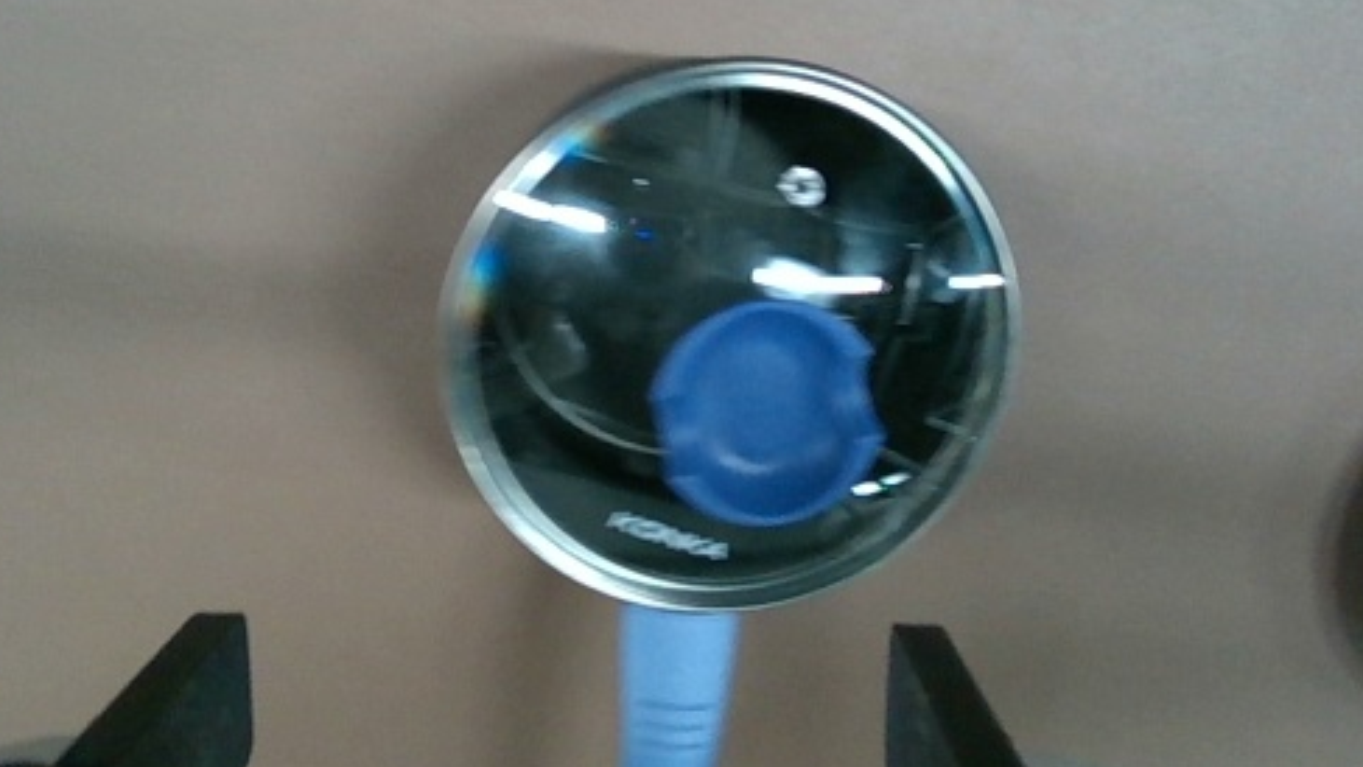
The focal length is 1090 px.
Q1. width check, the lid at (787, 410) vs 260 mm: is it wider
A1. No.

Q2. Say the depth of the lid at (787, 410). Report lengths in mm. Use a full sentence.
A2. The estimated depth of the lid at (787, 410) from the camera is 283 mm.

